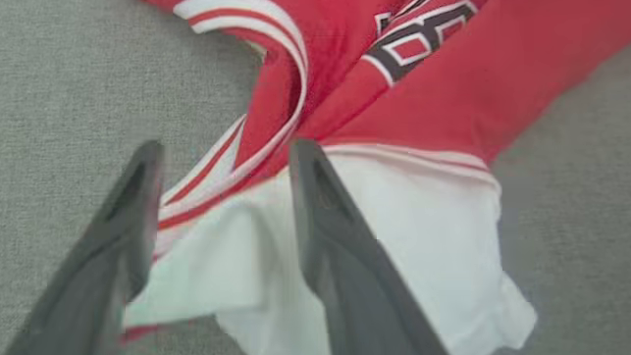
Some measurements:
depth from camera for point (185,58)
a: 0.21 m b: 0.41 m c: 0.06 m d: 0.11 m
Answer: a: 0.21 m
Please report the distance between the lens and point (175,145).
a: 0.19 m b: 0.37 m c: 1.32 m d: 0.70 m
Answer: a: 0.19 m
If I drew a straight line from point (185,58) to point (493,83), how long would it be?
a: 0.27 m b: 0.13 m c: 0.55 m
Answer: b: 0.13 m
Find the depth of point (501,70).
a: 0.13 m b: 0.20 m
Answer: b: 0.20 m
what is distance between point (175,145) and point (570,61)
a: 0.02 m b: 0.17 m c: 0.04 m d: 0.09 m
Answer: b: 0.17 m
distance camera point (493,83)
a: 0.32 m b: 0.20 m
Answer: b: 0.20 m
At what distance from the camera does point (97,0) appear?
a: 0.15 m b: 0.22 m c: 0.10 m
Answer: b: 0.22 m
